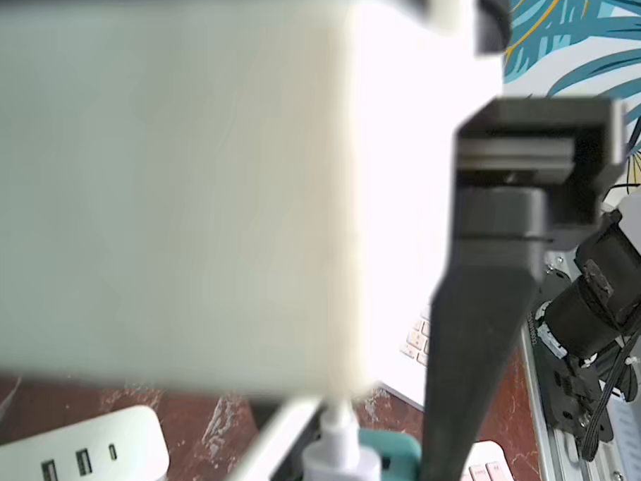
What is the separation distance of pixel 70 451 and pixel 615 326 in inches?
16.46

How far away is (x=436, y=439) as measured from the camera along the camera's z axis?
9.5 centimetres

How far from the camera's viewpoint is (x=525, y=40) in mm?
593

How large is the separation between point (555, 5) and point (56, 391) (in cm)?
62.0

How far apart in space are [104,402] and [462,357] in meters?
0.257

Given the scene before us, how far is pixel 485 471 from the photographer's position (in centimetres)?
33.6

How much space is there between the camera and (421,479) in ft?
0.322

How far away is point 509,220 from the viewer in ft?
0.283

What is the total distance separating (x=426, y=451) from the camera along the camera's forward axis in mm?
96

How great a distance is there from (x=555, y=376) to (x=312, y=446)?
409mm

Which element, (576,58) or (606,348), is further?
(576,58)

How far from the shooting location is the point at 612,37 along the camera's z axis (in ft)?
1.874

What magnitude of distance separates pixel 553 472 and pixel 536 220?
14.36 inches

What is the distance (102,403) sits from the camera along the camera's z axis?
0.938 feet

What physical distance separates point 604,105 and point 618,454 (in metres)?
0.429

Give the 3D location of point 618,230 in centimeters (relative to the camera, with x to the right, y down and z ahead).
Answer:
(24.9, -0.7, 37.0)

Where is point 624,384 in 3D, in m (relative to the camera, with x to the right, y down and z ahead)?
(0.319, 0.140, 0.457)

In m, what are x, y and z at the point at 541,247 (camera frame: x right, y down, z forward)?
(0.042, 0.001, 0.086)

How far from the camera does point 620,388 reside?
450 mm
